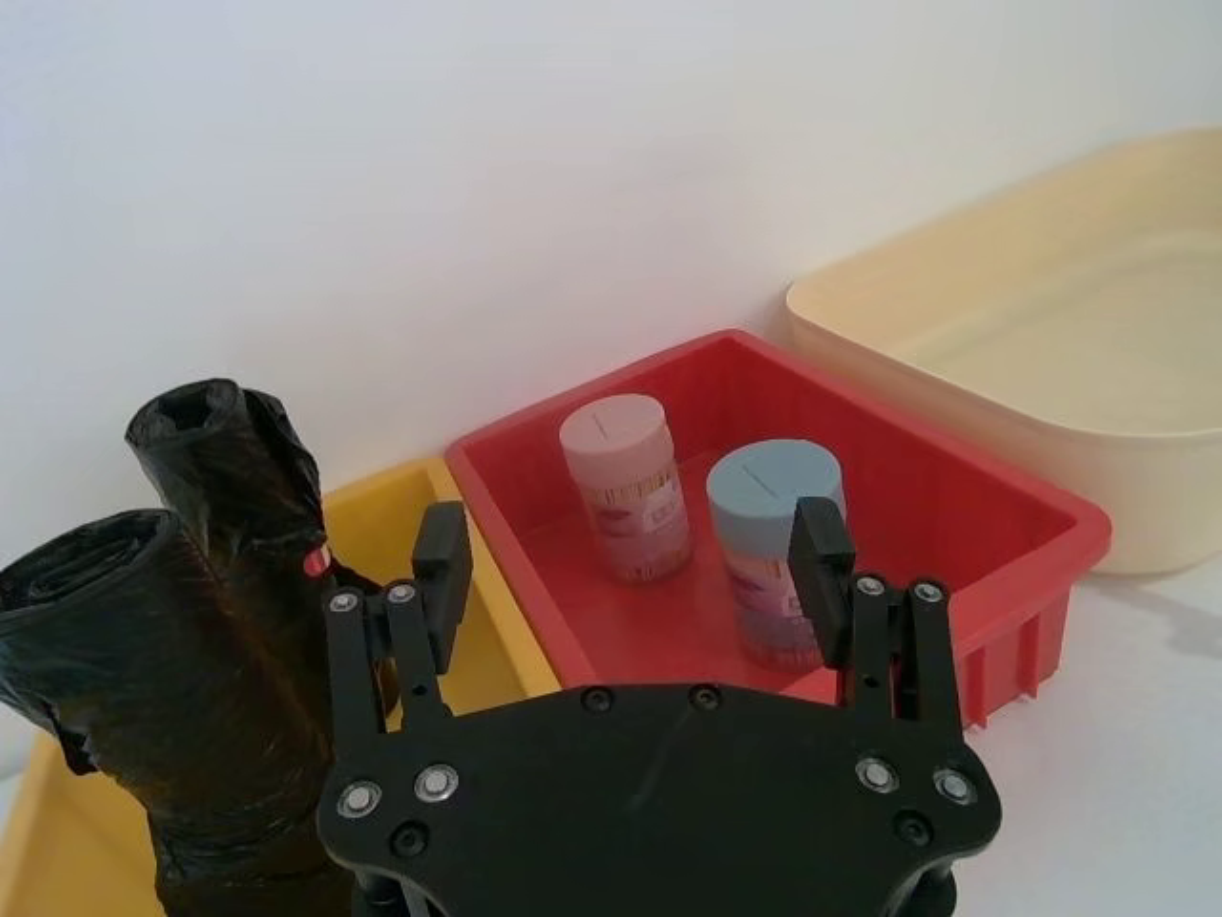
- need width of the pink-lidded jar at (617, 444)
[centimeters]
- 4.6 cm
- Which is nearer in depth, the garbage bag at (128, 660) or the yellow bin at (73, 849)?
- the garbage bag
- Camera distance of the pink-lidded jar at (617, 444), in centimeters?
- 34.1 cm
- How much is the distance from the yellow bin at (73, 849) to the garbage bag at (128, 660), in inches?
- 5.7 in
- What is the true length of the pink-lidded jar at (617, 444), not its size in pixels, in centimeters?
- 9.3 cm
